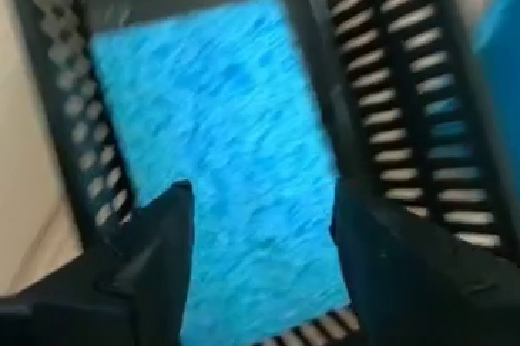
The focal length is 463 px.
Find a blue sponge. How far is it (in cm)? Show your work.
Pixel: (220, 136)
Edges: (184, 15), (283, 330)
Size in pixels = √((283 − 184)² + (330 − 15)²) = 330 px
Physical size ≈ 10.5 cm
Depth = focal length × physical size / size in pixels = 463 × 10.5 / 330 = 14.7 cm
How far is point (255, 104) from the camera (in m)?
0.145
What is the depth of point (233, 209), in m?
0.139
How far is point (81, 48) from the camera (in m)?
0.126
